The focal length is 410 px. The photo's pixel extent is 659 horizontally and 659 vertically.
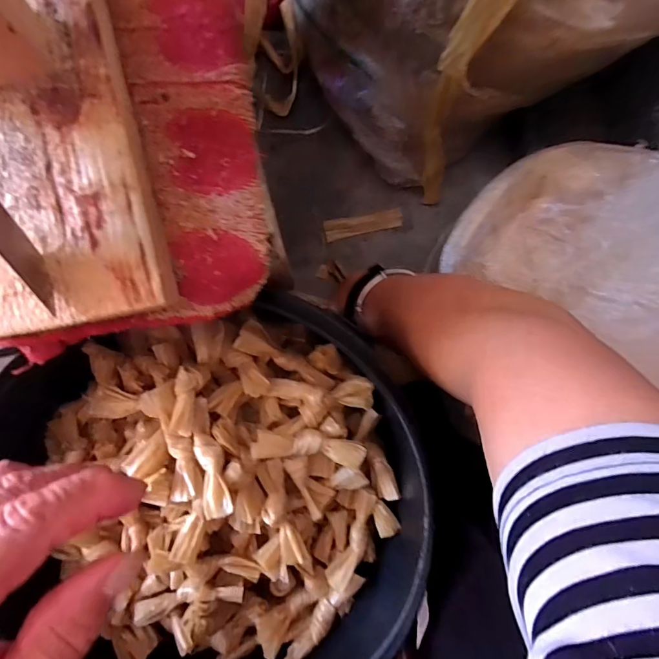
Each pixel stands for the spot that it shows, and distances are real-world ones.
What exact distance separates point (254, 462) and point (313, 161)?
1.496 feet

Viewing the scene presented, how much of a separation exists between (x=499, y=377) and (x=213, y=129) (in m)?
0.172

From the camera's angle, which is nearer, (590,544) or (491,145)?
(590,544)

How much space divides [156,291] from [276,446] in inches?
6.58

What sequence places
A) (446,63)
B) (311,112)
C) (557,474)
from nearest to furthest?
(557,474), (446,63), (311,112)

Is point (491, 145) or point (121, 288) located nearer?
point (121, 288)

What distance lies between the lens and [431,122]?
0.475 meters

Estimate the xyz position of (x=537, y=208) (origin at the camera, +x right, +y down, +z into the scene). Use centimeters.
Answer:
(15.4, -9.0, 30.0)

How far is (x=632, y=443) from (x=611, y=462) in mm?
11

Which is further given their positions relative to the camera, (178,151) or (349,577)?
(349,577)

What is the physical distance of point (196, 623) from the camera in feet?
0.957

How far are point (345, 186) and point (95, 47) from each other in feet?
1.594

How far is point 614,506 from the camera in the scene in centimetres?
13.4

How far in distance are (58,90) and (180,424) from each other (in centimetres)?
19.2

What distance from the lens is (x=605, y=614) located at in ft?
0.390

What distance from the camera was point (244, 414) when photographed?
0.320 m

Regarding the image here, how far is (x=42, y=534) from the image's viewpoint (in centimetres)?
12.4

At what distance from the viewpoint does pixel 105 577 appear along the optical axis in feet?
0.450

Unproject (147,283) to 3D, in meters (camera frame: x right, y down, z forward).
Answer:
(-0.066, -0.017, 0.147)

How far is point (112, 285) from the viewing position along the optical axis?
0.145 meters

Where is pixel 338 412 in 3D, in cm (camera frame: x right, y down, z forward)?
(0.7, 6.4, 31.4)

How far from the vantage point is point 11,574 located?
0.385 ft

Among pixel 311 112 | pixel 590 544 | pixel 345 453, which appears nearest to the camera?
pixel 590 544
